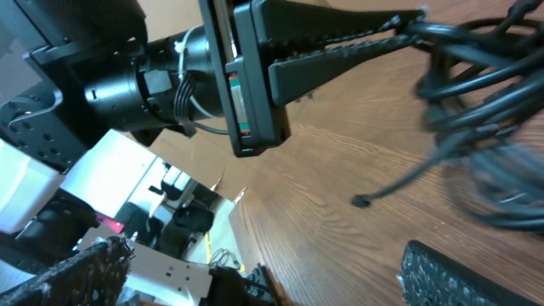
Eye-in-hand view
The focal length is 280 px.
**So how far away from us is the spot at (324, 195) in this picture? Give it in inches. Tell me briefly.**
Estimated at 24.0 in.

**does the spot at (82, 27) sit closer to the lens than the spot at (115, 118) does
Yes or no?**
Yes.

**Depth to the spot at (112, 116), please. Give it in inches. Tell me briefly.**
Looks like 7.2 in.

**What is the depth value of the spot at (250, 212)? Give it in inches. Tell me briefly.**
The spot at (250, 212) sits about 34.4 in away.

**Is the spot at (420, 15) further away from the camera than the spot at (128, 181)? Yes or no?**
No.

